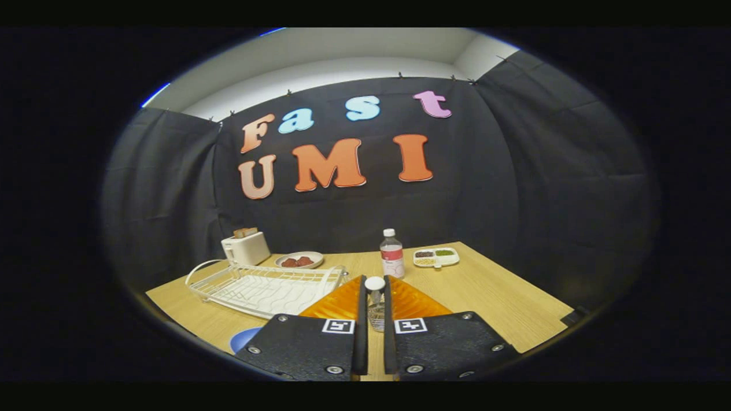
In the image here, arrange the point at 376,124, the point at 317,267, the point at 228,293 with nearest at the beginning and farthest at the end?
1. the point at 228,293
2. the point at 317,267
3. the point at 376,124

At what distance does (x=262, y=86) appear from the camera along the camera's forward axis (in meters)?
0.936

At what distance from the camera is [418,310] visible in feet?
0.280

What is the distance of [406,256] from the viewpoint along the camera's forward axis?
0.671 m

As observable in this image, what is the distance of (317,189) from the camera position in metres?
0.832

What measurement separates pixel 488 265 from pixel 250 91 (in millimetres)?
1781

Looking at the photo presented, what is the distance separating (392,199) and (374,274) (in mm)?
376

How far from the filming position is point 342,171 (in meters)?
0.811

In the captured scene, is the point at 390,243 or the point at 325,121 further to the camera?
the point at 325,121

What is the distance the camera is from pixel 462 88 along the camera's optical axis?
27.94 inches

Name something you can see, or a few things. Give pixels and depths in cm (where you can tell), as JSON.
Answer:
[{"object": "spoon", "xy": [374, 282], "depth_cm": 12.3}, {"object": "white toaster", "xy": [246, 248], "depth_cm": 63.3}, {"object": "wooden table", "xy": [503, 303], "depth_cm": 28.0}, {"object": "white divided tray", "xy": [435, 257], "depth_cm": 60.1}, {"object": "white wire dish rack", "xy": [265, 288]}, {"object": "white cap", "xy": [389, 233], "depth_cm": 49.7}]

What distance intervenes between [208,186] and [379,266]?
113.9cm

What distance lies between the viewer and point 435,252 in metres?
0.642

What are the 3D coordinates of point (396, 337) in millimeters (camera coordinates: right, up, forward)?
(12, -61, 58)

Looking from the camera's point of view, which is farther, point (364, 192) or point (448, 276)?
point (364, 192)

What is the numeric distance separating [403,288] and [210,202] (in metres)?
1.265

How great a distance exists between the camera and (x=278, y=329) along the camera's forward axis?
60 millimetres

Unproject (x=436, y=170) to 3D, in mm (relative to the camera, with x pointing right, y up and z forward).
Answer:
(306, 175, 770)
